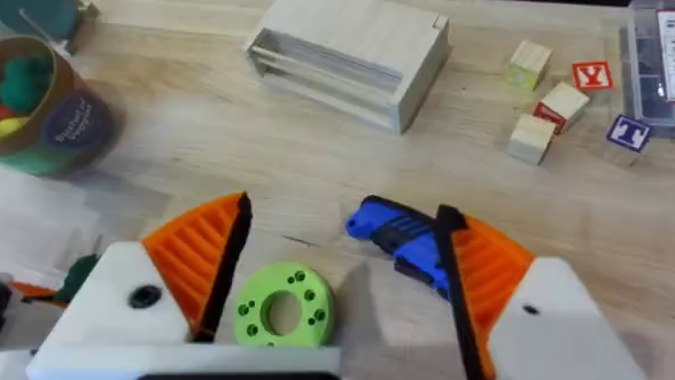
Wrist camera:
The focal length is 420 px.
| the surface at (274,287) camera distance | 369 mm |
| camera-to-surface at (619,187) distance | 366 mm |
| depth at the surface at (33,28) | 522 mm |
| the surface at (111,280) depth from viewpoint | 146 mm |
